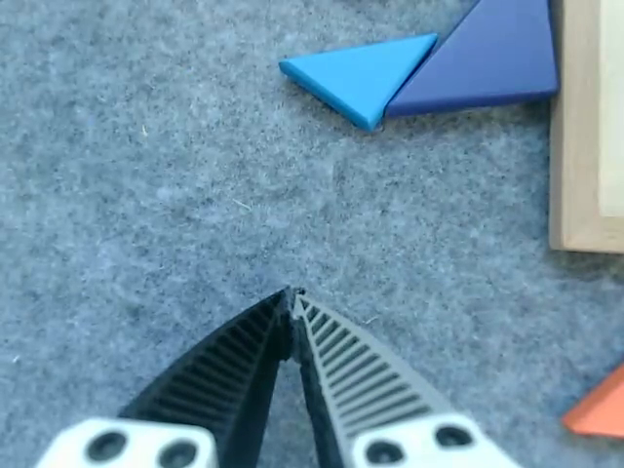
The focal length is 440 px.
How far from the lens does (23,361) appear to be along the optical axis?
0.14 m

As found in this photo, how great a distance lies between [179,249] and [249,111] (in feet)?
0.16

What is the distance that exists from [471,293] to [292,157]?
66 millimetres

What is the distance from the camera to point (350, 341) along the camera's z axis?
0.334ft

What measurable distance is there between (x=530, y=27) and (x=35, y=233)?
0.16 meters

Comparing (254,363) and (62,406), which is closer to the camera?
(254,363)

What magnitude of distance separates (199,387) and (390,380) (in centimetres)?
3.9

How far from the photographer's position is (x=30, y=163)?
0.15 m

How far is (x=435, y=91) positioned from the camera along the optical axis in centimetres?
12.4

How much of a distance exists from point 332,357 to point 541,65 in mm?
96

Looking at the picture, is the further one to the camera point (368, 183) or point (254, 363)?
point (368, 183)

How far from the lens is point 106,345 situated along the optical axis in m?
0.14

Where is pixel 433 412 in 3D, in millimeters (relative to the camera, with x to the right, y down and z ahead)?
(22, 33, 81)

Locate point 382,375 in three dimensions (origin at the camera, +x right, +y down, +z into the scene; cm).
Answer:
(1.4, 2.9, 9.0)

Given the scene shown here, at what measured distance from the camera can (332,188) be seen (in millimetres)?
133

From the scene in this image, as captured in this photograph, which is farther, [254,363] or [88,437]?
[254,363]

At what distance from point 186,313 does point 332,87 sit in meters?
0.08

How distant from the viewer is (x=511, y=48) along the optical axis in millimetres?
122

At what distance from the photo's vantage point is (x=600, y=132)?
115mm

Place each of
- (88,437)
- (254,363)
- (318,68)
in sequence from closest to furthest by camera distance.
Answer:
1. (88,437)
2. (254,363)
3. (318,68)

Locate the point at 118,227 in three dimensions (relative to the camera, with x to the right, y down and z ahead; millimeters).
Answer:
(-62, -2, 141)

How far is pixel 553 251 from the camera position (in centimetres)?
12.5

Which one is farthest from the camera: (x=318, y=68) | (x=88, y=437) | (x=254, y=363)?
(x=318, y=68)
